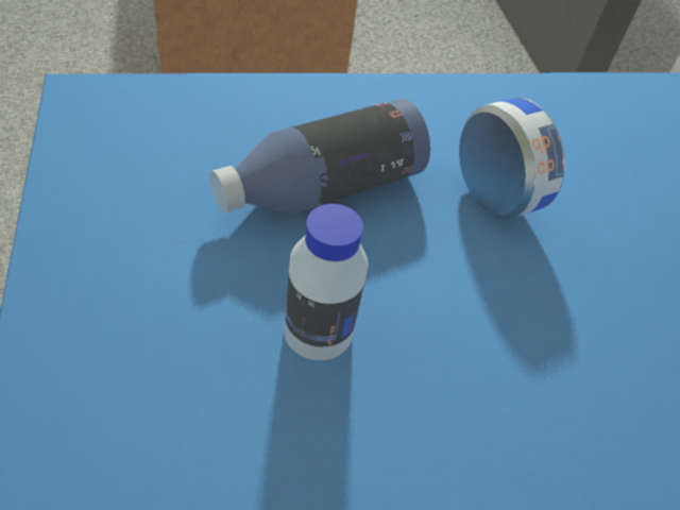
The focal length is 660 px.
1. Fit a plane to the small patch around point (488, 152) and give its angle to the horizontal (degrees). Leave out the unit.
90
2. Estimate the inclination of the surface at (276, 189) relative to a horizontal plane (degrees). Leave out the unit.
72
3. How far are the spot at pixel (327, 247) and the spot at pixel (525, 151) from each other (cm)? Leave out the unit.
18
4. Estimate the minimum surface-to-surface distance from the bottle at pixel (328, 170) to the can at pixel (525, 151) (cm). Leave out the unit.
3
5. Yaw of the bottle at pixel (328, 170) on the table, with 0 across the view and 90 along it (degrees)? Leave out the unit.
30
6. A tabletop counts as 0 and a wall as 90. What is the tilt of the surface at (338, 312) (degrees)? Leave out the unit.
90
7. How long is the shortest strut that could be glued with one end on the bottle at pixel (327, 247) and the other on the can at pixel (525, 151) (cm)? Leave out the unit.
14
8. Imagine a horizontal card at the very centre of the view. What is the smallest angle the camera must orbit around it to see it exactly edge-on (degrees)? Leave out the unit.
49
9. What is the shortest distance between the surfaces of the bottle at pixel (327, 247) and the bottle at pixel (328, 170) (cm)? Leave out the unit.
7
